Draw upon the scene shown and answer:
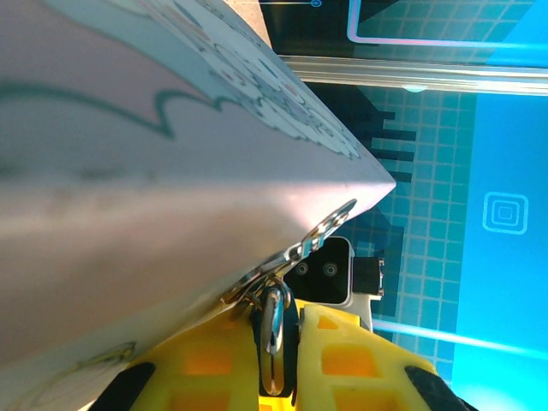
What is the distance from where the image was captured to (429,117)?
2.207 ft

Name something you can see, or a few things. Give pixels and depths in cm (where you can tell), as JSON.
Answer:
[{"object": "tin", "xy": [128, 171], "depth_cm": 3.8}, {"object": "metal clasp", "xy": [324, 229]}, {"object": "padlock", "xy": [272, 310], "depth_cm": 7.4}]

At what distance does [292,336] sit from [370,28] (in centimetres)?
63.6

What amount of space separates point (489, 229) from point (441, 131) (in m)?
0.210

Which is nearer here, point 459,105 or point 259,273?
point 259,273

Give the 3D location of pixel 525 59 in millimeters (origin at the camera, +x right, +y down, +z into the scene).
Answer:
(462, -267, 606)

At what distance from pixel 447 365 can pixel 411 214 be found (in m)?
0.286

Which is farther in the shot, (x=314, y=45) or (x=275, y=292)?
(x=314, y=45)

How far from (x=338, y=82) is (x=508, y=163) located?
36.8 centimetres

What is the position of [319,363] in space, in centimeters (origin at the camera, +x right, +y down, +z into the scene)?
(0.9, 3.0, 6.3)

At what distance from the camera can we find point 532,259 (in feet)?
1.992

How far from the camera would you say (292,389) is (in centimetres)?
7.5

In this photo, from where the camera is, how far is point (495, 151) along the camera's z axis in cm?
64.3

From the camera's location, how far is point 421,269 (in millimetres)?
639

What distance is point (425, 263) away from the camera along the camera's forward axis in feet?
2.097

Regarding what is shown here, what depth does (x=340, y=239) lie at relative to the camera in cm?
20.9

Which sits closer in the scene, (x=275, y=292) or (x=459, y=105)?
(x=275, y=292)

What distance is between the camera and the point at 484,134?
2.135ft
